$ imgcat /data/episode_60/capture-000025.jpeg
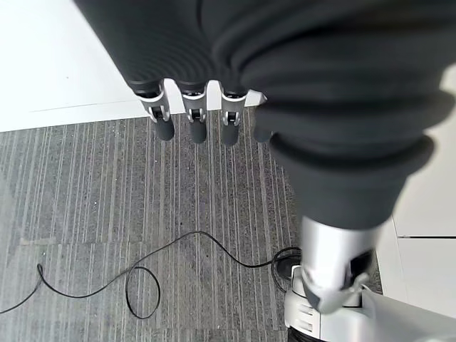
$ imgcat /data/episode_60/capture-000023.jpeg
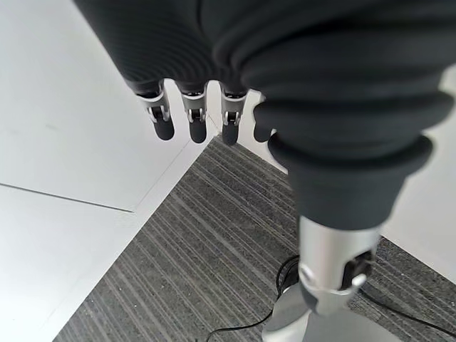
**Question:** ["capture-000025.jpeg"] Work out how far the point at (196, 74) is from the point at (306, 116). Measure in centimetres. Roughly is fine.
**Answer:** 4

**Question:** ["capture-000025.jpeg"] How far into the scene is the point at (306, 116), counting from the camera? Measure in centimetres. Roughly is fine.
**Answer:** 6

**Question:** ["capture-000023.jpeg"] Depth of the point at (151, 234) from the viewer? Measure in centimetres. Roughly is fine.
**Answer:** 77

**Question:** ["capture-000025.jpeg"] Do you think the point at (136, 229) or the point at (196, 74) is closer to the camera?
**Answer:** point at (196, 74)

